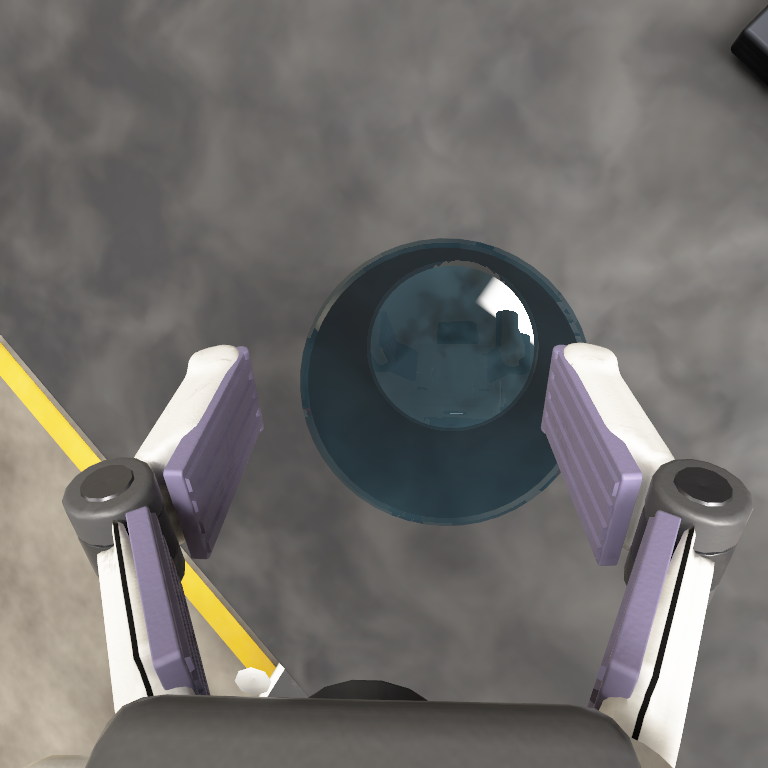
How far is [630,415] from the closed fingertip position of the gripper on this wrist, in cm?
5.0

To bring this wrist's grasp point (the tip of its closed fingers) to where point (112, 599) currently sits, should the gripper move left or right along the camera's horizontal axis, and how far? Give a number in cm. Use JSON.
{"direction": "left", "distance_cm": 4.6}

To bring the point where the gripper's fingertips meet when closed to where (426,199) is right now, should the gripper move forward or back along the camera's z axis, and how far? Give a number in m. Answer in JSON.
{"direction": "forward", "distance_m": 0.121}

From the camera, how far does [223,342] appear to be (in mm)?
295

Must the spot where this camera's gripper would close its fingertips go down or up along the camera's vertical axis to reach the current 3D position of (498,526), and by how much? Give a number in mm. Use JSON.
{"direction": "down", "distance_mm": 61}

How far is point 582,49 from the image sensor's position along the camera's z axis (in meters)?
0.233

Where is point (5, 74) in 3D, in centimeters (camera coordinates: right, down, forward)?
(-20.2, -16.5, 31.0)

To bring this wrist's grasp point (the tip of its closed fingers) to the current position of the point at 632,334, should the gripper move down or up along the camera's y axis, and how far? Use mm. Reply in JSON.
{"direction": "up", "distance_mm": 26}

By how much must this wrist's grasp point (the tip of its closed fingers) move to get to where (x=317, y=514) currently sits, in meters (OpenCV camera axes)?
(-0.038, 0.061, 0.158)

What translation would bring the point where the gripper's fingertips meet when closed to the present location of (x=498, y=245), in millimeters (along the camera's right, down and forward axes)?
(46, -65, 116)

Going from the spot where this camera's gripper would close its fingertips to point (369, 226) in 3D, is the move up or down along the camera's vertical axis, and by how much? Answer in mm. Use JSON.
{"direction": "up", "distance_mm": 78}

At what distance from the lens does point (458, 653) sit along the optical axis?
0.927 ft

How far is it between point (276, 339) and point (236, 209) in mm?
66

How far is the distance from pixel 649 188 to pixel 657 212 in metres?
0.010

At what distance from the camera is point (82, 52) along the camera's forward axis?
0.296 metres

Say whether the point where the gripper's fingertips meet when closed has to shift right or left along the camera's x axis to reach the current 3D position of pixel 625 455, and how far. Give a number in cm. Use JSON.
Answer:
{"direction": "right", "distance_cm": 3.8}

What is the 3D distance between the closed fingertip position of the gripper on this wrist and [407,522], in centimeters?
15.7

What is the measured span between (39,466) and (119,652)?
172.4cm

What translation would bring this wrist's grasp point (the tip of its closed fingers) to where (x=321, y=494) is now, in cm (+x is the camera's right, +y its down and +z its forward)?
(-3.5, 5.0, 15.5)

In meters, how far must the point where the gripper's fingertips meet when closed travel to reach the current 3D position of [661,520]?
0.063
